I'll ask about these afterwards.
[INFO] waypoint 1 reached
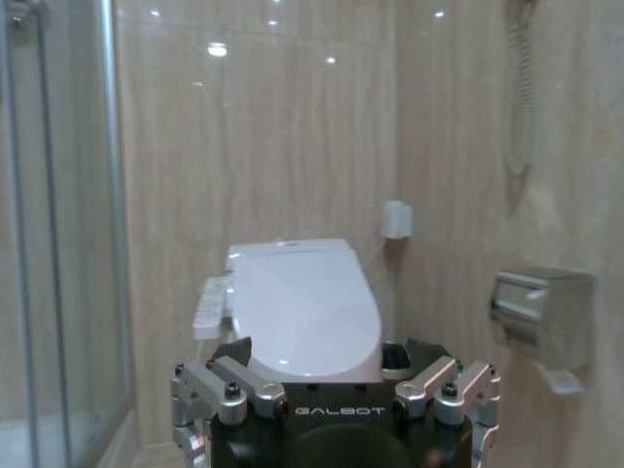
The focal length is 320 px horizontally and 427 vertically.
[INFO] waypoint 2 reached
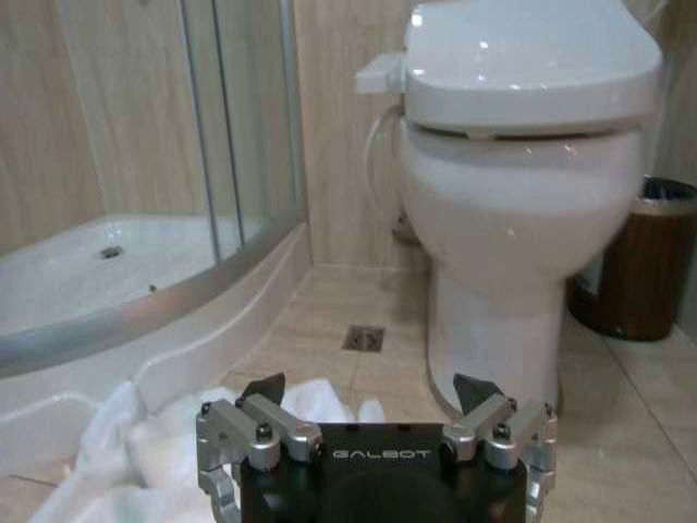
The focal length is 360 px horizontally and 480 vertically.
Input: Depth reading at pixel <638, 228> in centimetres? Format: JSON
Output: {"value_cm": 75.2}
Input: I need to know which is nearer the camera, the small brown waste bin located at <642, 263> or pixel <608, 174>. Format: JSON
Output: {"value": "pixel <608, 174>"}
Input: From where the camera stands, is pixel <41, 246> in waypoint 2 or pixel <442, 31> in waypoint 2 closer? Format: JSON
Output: {"value": "pixel <442, 31> in waypoint 2"}
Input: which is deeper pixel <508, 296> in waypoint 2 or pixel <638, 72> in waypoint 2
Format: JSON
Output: {"value": "pixel <508, 296> in waypoint 2"}
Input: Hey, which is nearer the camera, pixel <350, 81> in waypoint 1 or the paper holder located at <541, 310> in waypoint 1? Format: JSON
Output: {"value": "paper holder located at <541, 310> in waypoint 1"}
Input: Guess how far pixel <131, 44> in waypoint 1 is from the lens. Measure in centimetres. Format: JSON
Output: {"value_cm": 114.2}
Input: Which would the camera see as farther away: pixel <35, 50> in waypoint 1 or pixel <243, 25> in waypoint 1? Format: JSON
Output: {"value": "pixel <243, 25> in waypoint 1"}
